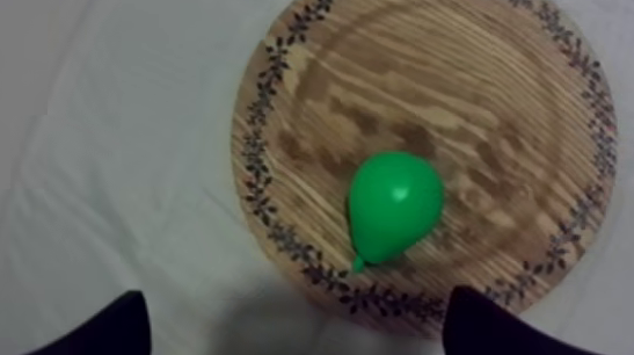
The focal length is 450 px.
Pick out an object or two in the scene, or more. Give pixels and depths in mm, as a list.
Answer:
- pear (396, 204): 319 mm
- board (457, 81): 352 mm

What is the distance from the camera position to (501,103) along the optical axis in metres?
0.34

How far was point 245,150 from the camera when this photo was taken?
0.39m

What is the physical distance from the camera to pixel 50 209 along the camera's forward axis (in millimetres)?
477

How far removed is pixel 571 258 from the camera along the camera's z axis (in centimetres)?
31.5

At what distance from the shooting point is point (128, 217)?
440 mm

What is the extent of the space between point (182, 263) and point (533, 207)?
0.32m

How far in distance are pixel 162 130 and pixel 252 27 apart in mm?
138

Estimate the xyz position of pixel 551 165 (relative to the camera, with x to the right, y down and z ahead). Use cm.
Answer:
(18.7, -1.1, 32.3)

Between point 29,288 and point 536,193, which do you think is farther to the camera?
point 29,288

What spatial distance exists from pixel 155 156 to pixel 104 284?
0.500ft

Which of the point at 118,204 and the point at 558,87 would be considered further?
the point at 118,204

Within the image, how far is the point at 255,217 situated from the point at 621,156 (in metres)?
0.32

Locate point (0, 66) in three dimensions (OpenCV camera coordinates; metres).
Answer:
(-0.365, -0.133, 0.414)

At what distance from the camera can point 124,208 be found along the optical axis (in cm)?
44.3

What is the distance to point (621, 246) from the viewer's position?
1.000 feet

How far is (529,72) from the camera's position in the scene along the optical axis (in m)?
0.33
